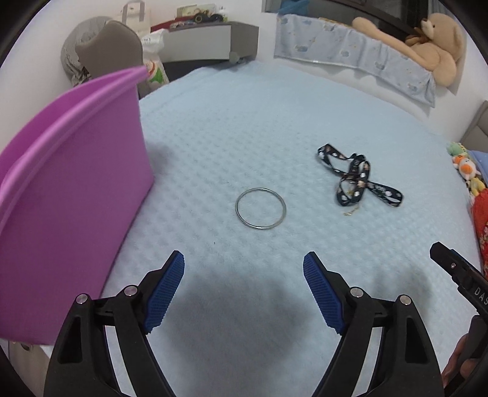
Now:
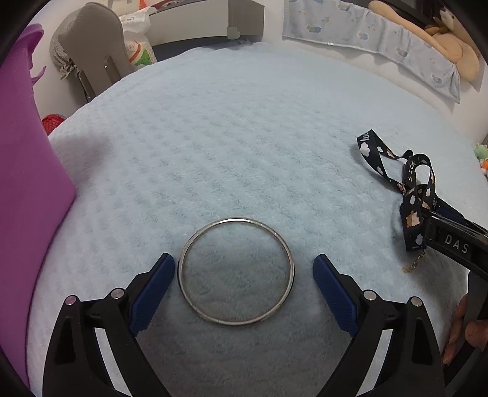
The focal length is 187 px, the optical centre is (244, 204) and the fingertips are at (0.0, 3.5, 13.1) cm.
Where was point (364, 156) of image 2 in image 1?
[321, 159]
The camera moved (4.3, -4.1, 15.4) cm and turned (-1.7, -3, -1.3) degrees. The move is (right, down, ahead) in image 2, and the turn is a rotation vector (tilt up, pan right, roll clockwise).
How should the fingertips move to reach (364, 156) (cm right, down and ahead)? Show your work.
Same point in image 1: (321, 159)
Lens distortion: too large to triangulate
Depth ≈ 15.8 cm
Right of the camera ≈ 12.2 cm
Down from the camera ≈ -4.9 cm
Offset = (right, down, depth) − fingertips = (12.2, -4.9, 15.8) − (0.0, 3.5, 13.1) = (12.2, -8.4, 2.7) cm
Between the fingers? no
